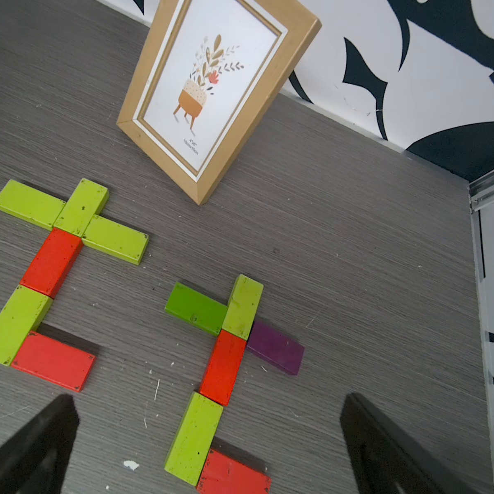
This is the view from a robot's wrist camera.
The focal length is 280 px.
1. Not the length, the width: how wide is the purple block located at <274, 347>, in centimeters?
approx. 3.0 centimeters
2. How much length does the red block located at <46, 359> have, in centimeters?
approx. 6.0 centimeters
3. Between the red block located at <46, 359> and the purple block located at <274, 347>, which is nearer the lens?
the red block
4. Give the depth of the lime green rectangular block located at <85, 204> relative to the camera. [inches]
approx. 11.4 inches
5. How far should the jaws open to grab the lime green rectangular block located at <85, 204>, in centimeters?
approx. 3.0 centimeters
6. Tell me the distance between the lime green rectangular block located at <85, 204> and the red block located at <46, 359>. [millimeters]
approx. 141 millimeters
